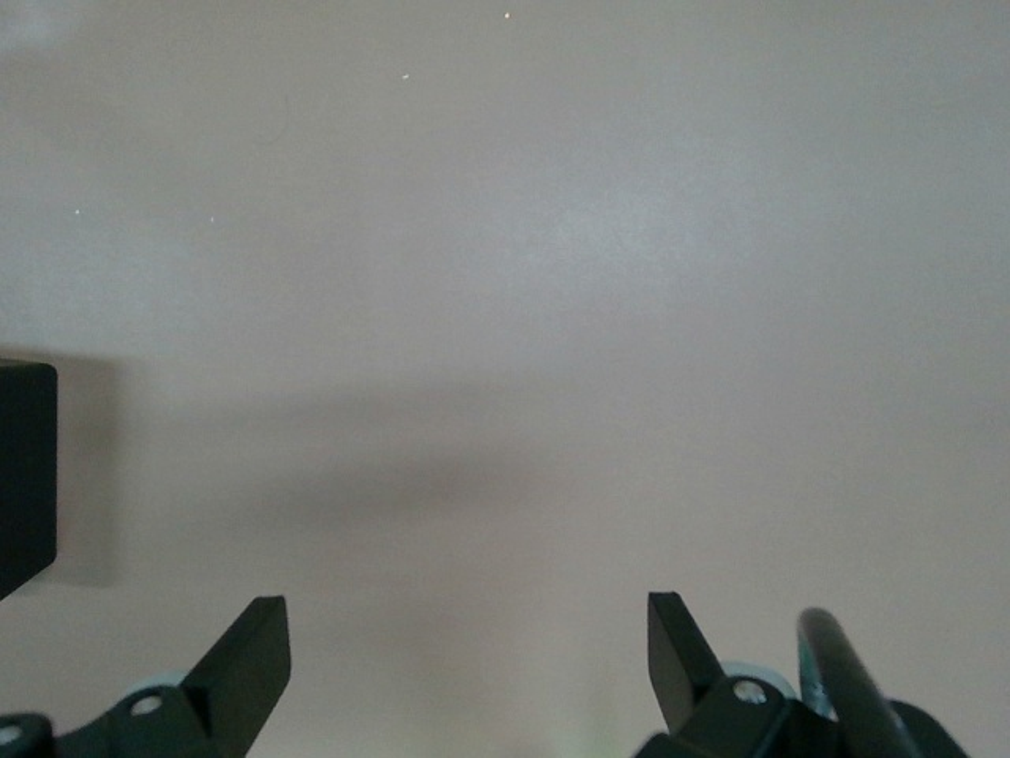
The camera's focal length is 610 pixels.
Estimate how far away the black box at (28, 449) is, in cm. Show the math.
Physical size: about 22.3 cm
Edges: (28, 363), (28, 580)
Apparent size = 580 - 363 = 217 px
Distance = focal length * physical size / apparent size = 610 * 22.3 / 217 = 62.7 cm
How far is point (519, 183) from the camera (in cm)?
60.5
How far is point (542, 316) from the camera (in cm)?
62.2
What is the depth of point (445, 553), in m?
0.660
